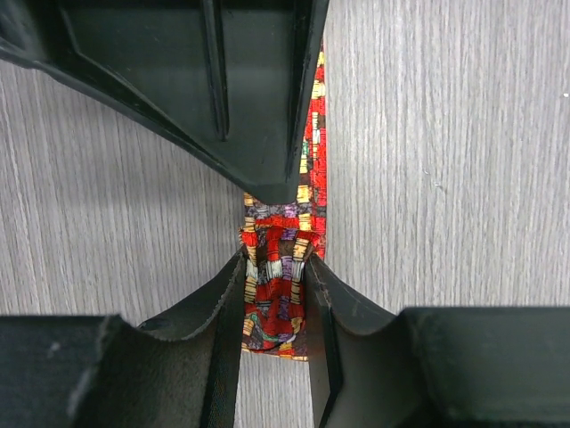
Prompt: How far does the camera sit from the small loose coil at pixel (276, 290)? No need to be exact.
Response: 15 cm

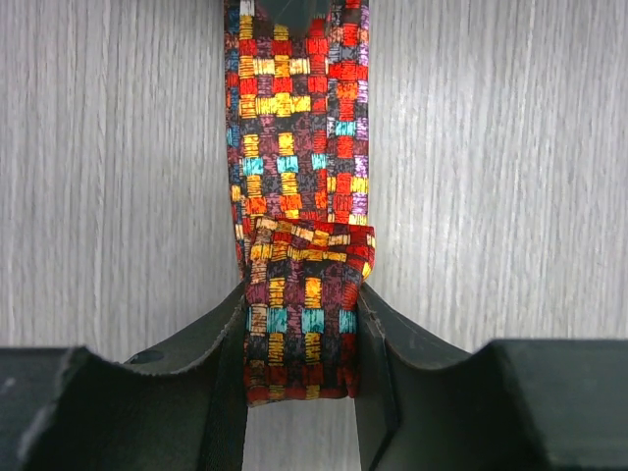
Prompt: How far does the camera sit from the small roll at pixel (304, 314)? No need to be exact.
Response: 11 cm

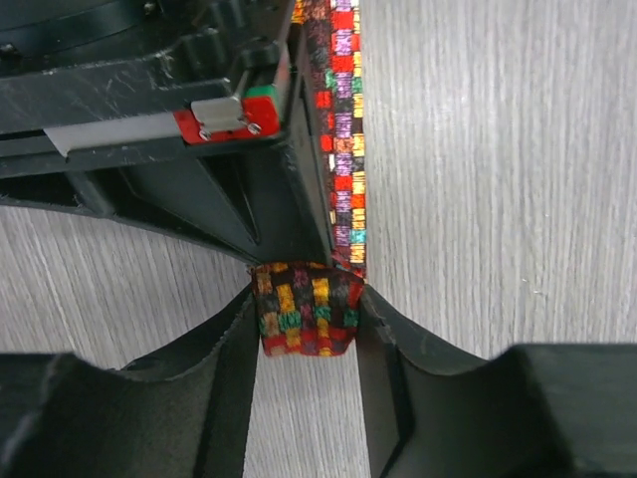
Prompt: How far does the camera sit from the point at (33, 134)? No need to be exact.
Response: 8 cm

